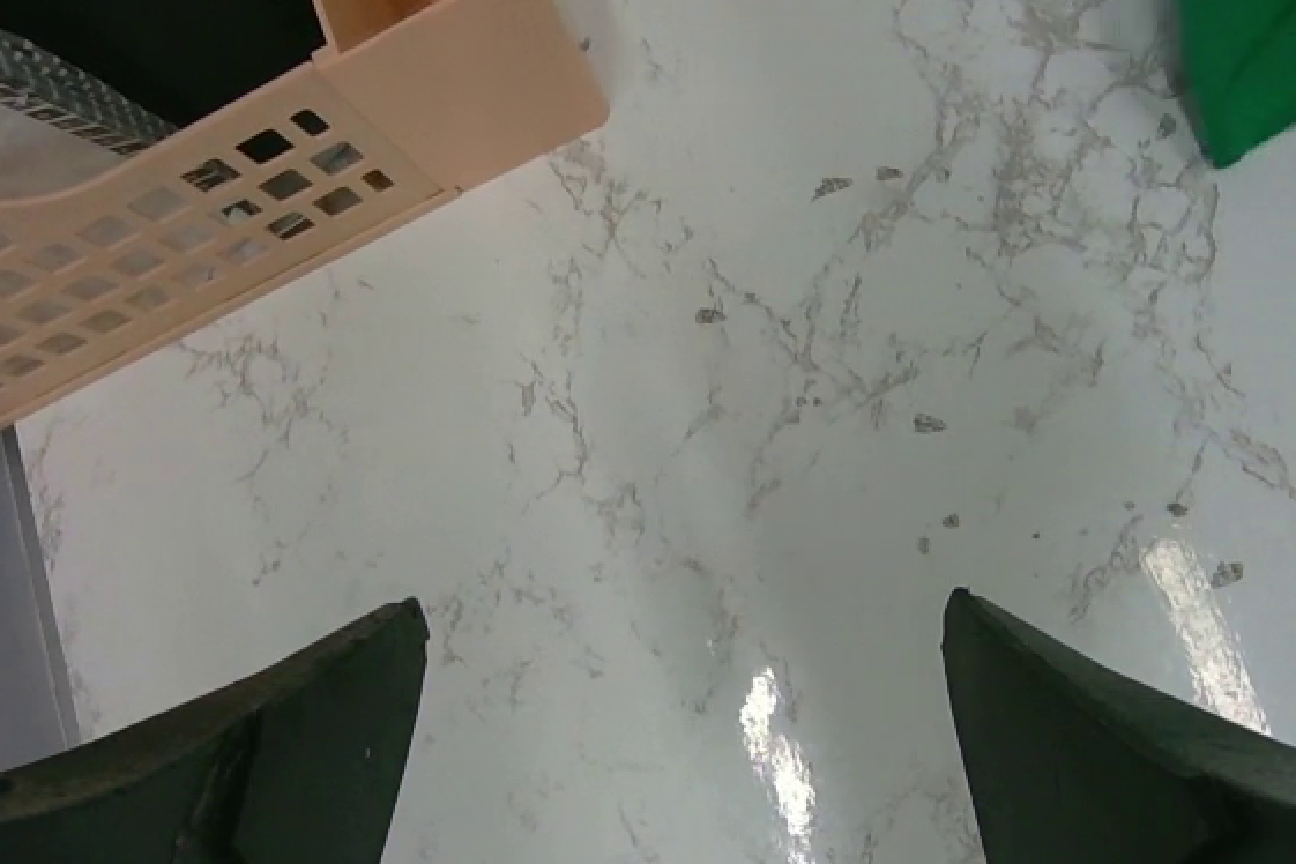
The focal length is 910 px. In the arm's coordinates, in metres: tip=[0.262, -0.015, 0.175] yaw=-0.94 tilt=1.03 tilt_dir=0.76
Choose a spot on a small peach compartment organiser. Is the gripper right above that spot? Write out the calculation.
Small peach compartment organiser: at (449, 75)
Where the gripper would land: (790, 625)
Offset right in the image ≈ -0.095 m
Offset up in the image ≈ 0.171 m
Image right, in the arm's axes = (cos(yaw), sin(yaw)) = (cos(-0.94), sin(-0.94)) = (0.590, -0.808)
Image up, in the arm's axes = (-sin(yaw), cos(yaw)) = (0.808, 0.590)
Move = offset right × image right + offset up × image up = -0.095 × (0.590, -0.808) + 0.171 × (0.808, 0.590) = (0.082, 0.178) m
Goal = tip + move = (0.262, -0.015) + (0.082, 0.178) = (0.344, 0.163) m
Distance to move = √(0.082² + 0.178²) = 0.196 m
Lined up (within 0.02 m)? 0.196 ≥ 0.02, so no
